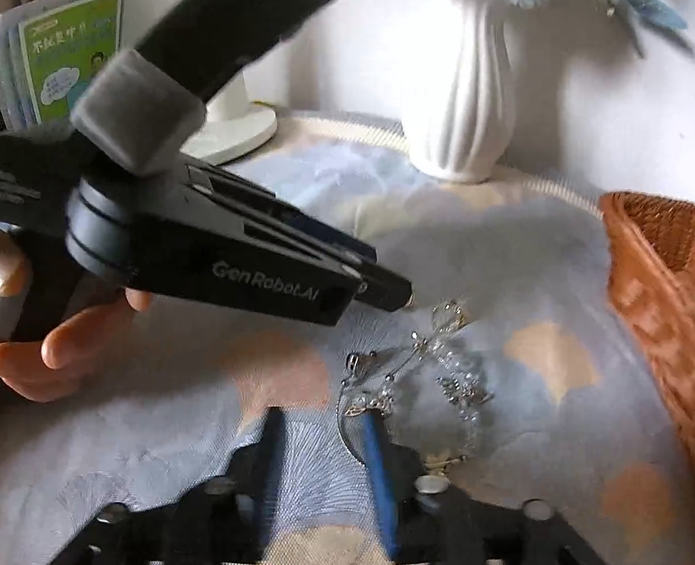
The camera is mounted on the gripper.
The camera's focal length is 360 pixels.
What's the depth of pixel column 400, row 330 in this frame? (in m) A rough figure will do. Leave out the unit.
0.18
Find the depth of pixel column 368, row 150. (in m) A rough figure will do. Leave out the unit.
0.31
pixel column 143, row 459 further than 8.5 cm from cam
Yep.
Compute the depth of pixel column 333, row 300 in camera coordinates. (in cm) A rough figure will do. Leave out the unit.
10
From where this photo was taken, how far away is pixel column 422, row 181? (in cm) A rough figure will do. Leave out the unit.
28
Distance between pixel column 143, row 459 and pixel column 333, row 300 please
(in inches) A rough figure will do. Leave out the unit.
4
